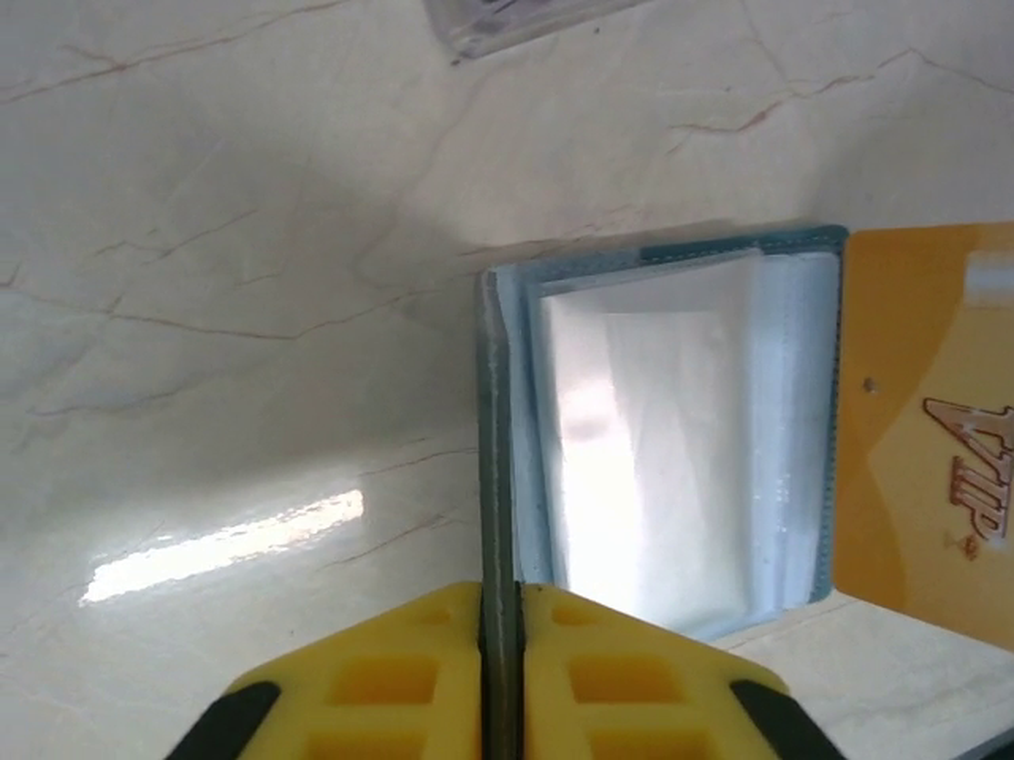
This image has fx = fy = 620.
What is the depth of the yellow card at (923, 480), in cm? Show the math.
Physical size ≈ 8.5 cm
Edge pixels: (923, 228), (923, 619)
Size in the image = 619 − 228 = 391 px
Depth = focal length × physical size ÷ size in the image = 620 × 8.5 ÷ 391 = 13.5 cm
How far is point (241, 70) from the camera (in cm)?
10.4
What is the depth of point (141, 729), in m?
0.13
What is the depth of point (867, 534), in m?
0.15
